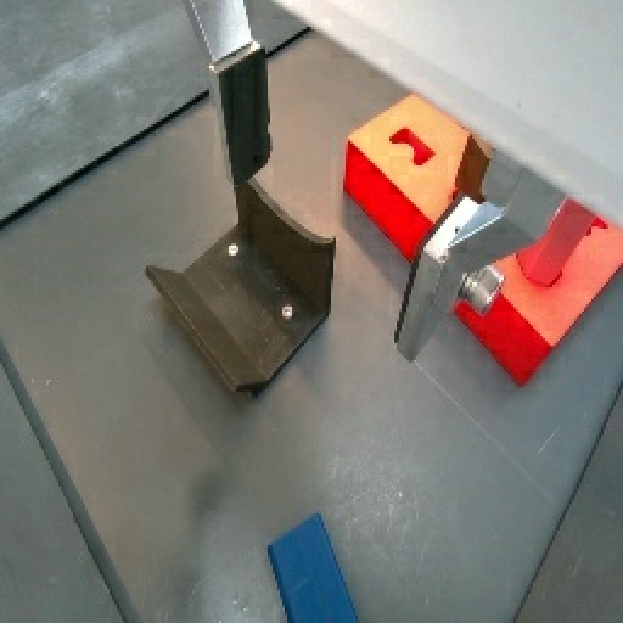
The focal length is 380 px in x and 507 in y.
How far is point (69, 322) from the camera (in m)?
0.34
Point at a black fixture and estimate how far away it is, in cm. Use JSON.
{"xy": [247, 305], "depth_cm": 34.0}
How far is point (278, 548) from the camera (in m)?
0.25
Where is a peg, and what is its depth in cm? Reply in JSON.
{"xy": [312, 573], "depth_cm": 24.1}
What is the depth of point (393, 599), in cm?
24.8
